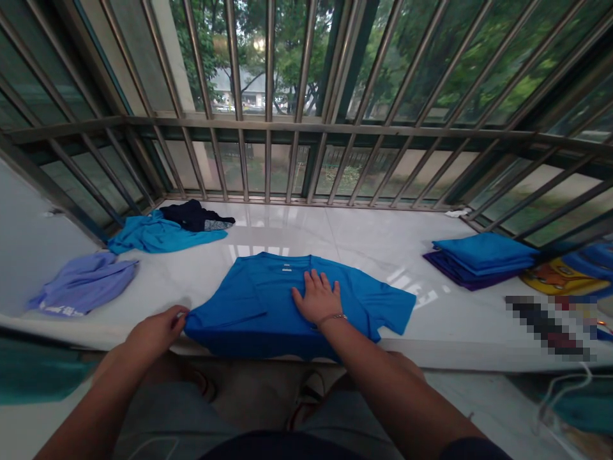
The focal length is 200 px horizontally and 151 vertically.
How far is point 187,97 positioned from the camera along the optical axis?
152.2 cm

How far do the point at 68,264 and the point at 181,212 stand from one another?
381mm

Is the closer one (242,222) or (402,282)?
(242,222)

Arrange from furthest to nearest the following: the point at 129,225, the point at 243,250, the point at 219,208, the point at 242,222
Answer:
the point at 243,250, the point at 242,222, the point at 219,208, the point at 129,225

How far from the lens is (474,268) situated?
681 mm

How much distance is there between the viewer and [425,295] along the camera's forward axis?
4.311ft

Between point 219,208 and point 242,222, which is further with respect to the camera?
point 242,222

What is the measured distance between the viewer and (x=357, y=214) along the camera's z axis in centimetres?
102.2

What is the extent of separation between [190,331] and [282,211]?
2.444 feet

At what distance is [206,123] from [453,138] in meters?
0.86

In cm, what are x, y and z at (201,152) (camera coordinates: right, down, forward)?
(-110.9, -108.1, 189.9)

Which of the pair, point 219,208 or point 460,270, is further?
point 219,208

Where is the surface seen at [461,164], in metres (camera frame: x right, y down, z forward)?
(0.698, -0.400, 1.011)

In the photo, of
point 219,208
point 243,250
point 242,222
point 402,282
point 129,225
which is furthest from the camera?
point 402,282

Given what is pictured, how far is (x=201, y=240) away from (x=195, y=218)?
4.88 inches

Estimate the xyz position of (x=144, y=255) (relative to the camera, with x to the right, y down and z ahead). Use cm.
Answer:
(-53.7, 11.5, 58.9)

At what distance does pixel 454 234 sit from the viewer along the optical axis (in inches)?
42.07

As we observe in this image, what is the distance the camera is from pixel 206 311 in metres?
0.48

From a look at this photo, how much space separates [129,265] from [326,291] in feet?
1.87

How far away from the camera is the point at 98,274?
442mm

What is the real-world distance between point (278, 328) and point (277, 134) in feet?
2.61

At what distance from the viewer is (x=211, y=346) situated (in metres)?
0.66

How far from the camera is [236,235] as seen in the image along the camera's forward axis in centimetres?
119.4
